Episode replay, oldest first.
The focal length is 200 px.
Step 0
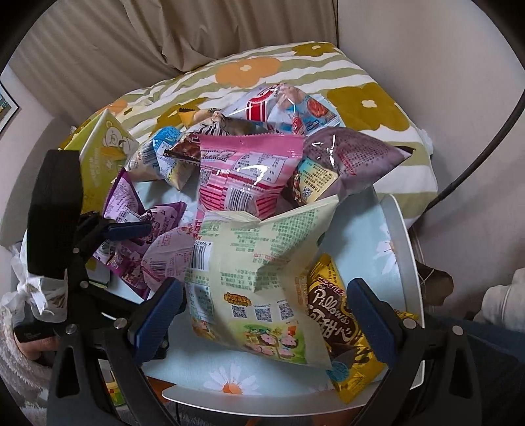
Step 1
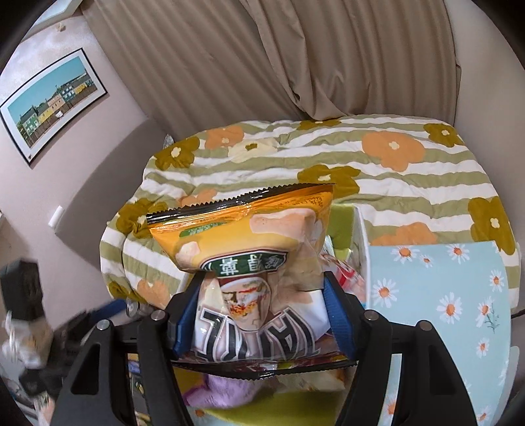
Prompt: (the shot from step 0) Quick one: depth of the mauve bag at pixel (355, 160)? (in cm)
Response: Approximately 14.7 centimeters.

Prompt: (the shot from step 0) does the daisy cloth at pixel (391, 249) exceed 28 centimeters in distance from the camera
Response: No.

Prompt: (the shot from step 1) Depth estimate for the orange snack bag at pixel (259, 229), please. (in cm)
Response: Approximately 8.4 centimeters.

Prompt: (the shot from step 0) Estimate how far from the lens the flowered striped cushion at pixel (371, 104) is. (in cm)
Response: Approximately 46.9 centimeters.

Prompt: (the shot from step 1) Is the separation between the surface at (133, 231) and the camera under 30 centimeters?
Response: No.

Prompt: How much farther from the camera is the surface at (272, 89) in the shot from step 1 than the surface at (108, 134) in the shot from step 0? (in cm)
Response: 78.4 centimeters.

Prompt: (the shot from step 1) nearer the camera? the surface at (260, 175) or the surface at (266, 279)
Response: The surface at (266, 279).

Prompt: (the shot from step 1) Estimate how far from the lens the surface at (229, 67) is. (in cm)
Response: Approximately 91.7 centimeters.

